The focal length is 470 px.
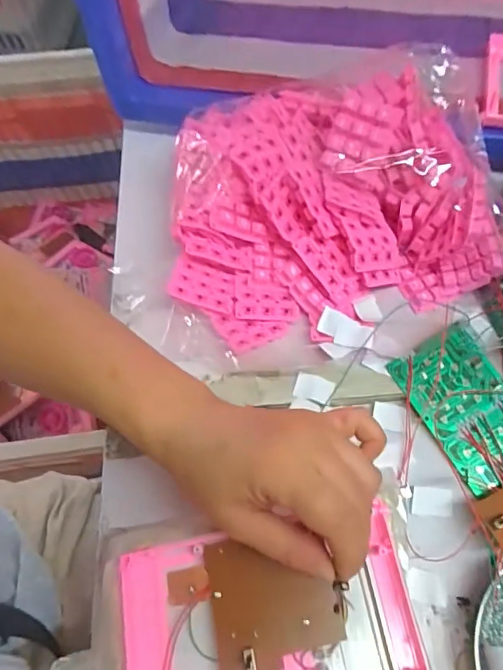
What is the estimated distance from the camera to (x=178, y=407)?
0.272 meters

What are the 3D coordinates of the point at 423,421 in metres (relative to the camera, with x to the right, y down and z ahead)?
(0.132, 0.067, 0.340)

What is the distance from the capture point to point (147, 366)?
0.968ft

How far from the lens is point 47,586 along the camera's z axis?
1.152 feet

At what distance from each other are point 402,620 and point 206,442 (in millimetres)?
160

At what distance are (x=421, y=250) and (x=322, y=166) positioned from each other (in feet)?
0.349

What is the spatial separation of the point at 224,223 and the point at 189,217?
29 millimetres

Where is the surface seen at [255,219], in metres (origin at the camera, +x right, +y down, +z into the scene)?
(0.006, -0.089, 0.392)

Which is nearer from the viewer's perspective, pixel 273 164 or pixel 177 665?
pixel 177 665

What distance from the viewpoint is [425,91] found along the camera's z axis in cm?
40.2

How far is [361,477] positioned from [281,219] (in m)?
0.219

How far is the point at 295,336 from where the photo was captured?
1.245 feet

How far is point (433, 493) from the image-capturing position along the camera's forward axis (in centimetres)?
31.8

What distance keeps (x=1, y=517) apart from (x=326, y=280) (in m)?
0.326

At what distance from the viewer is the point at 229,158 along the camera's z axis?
14.87 inches

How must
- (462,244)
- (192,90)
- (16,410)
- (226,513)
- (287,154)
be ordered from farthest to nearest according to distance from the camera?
(16,410) → (192,90) → (287,154) → (462,244) → (226,513)

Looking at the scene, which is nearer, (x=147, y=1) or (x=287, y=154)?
(x=287, y=154)

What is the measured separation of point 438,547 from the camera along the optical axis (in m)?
0.299

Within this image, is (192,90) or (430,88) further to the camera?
(192,90)

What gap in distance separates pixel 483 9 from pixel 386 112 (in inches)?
12.82

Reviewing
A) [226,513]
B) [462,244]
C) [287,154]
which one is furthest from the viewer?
[287,154]

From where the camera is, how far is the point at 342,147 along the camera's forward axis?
38.3 centimetres

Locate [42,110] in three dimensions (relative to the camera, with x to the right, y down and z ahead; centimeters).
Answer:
(-43.3, -46.7, 112.2)
